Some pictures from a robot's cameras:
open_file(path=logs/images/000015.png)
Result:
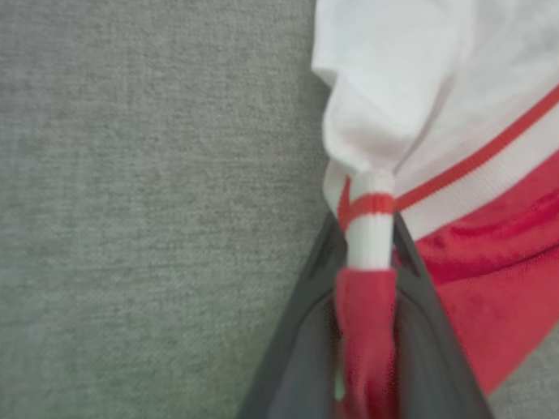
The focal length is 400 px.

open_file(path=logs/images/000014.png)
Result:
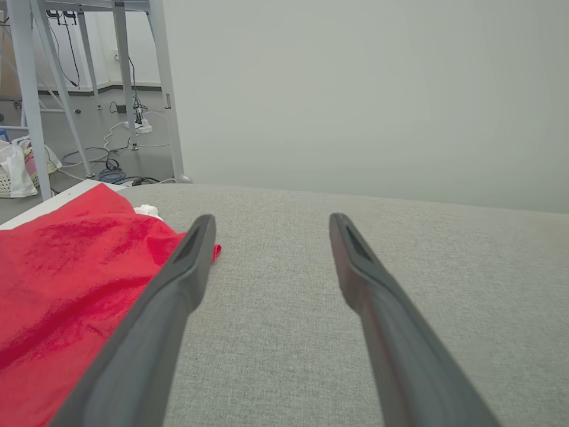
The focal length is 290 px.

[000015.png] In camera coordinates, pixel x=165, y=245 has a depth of 4 inches.
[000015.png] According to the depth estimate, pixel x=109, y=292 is 4 inches from the camera.
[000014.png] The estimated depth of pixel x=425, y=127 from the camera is 25 inches.
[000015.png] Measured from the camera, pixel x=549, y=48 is 3 inches away.
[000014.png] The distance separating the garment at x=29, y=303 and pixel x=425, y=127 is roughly 28 inches.
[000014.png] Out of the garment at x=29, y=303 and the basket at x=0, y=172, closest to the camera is the garment.
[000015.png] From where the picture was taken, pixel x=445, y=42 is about 4 inches away.
